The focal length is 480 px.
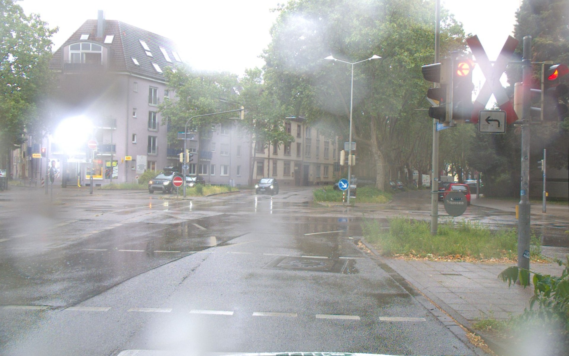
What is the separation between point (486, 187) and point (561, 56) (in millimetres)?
42068

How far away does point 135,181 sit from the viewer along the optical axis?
53.9 meters

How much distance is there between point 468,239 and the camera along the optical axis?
10.6 meters

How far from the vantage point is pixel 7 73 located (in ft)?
111

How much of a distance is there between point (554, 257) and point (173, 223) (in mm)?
23619

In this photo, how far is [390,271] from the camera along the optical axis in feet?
25.3

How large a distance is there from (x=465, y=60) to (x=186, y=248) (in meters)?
25.0

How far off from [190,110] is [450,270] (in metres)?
52.9

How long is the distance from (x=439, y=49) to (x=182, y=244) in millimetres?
24781

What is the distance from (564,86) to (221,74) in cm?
5064

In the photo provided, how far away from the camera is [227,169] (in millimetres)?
68513

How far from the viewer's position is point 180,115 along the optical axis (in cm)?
5101

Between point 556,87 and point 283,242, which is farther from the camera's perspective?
point 283,242

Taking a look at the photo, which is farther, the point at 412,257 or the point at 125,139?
the point at 125,139

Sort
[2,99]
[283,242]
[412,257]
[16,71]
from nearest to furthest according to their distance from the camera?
[412,257]
[283,242]
[2,99]
[16,71]

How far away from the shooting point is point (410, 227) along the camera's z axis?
10753 mm

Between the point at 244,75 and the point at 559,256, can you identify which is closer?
the point at 559,256

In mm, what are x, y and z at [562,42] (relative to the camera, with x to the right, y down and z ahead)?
(3819, -1762, 6691)

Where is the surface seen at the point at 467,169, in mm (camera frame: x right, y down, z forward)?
(2652, -81, 7125)

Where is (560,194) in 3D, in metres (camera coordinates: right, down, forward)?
(3.87, 0.26, 6.84)

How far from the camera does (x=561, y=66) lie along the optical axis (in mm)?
6744

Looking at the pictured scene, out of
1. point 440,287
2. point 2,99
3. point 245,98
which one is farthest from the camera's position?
point 245,98

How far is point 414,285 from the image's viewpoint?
6905 millimetres
